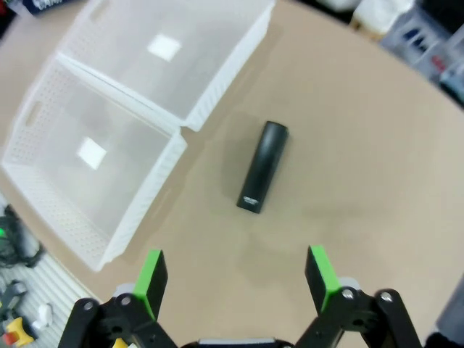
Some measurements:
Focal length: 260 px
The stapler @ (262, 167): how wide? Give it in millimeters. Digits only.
30

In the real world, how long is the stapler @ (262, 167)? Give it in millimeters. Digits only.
110

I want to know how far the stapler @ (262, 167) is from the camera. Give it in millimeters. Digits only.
305

